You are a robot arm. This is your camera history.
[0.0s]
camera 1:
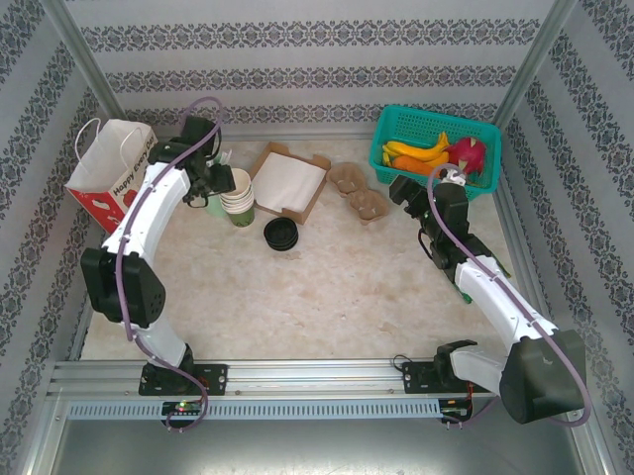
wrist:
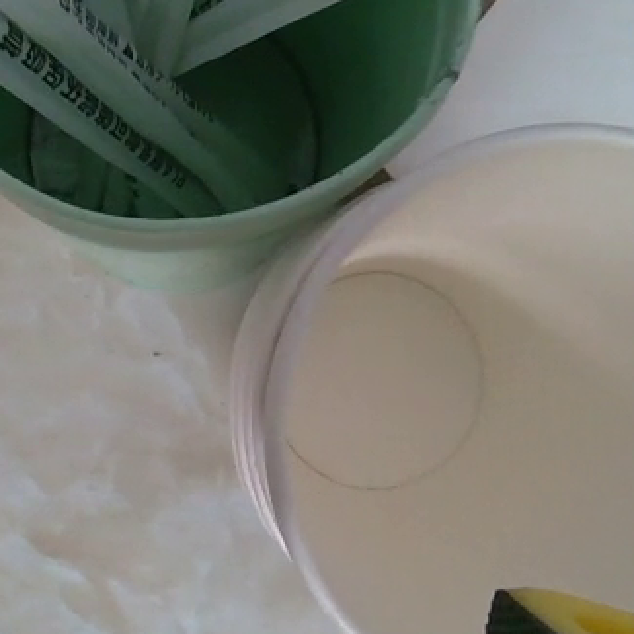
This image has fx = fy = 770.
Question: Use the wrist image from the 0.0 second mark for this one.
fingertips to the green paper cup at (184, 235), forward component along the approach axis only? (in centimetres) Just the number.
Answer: 5.6

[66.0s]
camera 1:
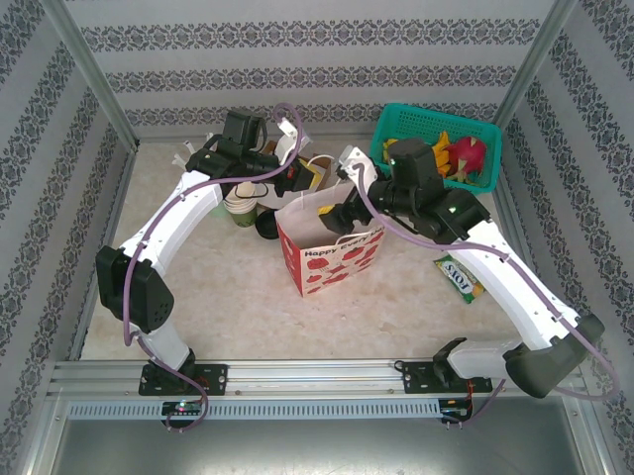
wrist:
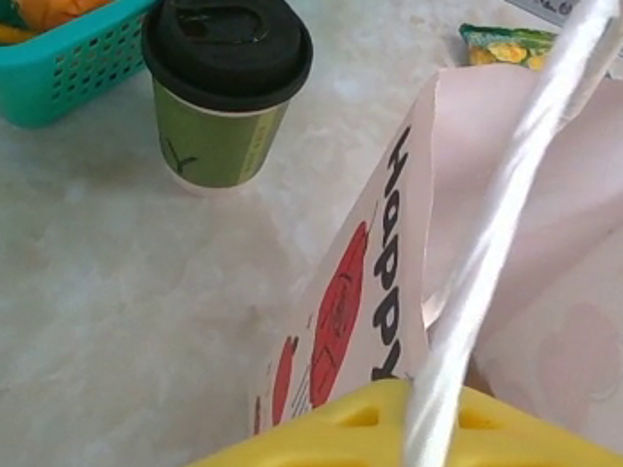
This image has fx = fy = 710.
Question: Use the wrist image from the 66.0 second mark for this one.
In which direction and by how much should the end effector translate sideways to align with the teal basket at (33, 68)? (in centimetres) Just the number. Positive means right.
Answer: -19.9

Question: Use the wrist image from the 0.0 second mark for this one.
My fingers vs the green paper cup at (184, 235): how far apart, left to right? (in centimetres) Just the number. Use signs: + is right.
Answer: -0.6

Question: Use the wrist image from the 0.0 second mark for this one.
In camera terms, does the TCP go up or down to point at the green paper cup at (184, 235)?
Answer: up

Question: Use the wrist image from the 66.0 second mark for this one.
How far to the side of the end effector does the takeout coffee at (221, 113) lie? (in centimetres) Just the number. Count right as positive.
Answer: -10.1

